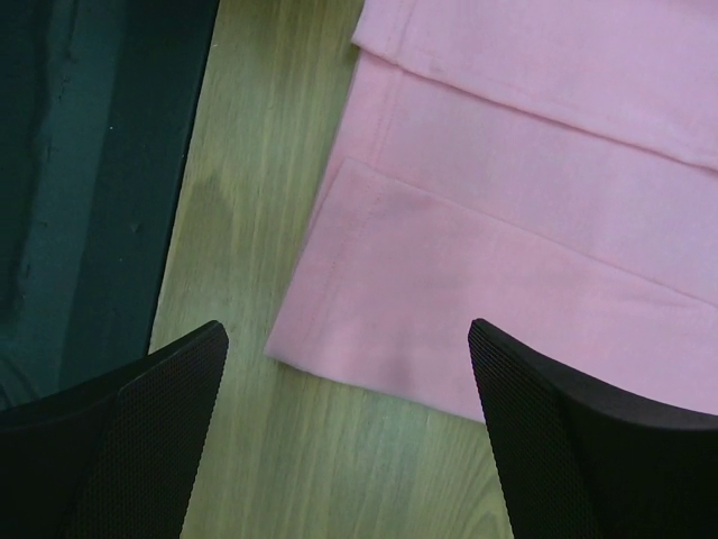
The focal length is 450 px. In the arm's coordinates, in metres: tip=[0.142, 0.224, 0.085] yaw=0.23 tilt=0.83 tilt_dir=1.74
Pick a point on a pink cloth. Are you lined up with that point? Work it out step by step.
Pink cloth: at (552, 216)
Going straight down, the gripper lands at: (341, 307)
Error right in the picture ≈ 0.105 m
Error up in the picture ≈ 0.043 m
Picture right, in the arm's axes = (cos(yaw), sin(yaw)) = (cos(0.23), sin(0.23)) = (0.974, 0.228)
Picture up, in the arm's axes = (-sin(yaw), cos(yaw)) = (-0.228, 0.974)
Move = error right × picture right + error up × picture up = 0.105 × (0.974, 0.228) + 0.043 × (-0.228, 0.974) = (0.092, 0.066) m
Target = tip + move = (0.142, 0.224) + (0.092, 0.066) = (0.234, 0.290) m
Length of the move = √(0.092² + 0.066²) = 0.113 m
Lined up (within 0.02 m)? 0.113 ≥ 0.02, so no
